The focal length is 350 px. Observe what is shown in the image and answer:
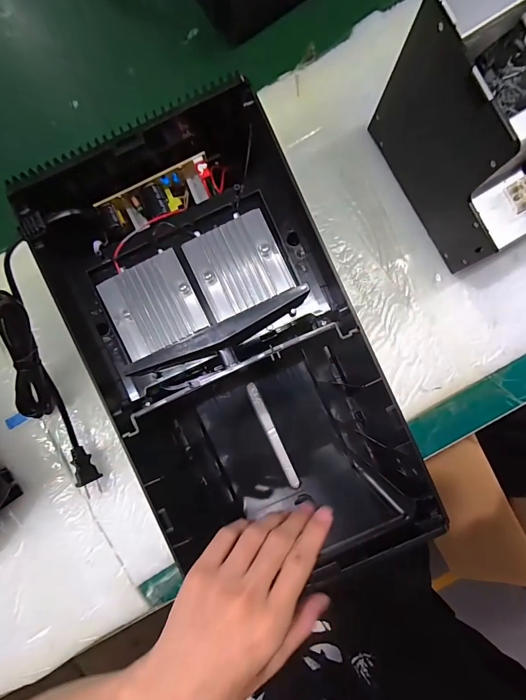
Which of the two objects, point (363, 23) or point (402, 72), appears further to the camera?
point (363, 23)

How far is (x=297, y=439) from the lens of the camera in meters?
0.375

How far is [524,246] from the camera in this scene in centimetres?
38.5

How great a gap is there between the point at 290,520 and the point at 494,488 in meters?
0.618

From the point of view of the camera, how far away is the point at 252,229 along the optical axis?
29.0 cm

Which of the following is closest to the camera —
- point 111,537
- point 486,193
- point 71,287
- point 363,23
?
point 71,287

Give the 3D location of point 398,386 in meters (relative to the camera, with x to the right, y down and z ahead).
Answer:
(0.147, 0.041, 0.375)

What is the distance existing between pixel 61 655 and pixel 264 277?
18.43 inches

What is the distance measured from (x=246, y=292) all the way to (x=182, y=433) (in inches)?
6.56

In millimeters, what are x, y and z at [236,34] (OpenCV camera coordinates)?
(-30, -351, 420)

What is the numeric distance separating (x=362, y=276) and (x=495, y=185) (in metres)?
0.131

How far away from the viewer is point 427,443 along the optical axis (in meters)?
0.381

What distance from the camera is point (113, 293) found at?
27.1 cm

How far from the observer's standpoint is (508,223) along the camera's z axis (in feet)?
1.034

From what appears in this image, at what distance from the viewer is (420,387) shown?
0.376 meters

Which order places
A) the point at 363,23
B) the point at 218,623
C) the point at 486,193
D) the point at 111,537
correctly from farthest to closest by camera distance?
the point at 363,23, the point at 111,537, the point at 486,193, the point at 218,623

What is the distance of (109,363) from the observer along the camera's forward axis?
281mm

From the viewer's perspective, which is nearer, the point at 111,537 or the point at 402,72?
the point at 402,72

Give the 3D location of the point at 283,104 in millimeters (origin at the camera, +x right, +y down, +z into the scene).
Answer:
(22, -258, 392)

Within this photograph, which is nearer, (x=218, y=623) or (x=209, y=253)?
(x=218, y=623)

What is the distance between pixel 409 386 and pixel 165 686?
0.328 meters

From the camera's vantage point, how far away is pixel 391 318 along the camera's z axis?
15.06 inches

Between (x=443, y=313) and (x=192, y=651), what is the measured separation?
37.4 centimetres
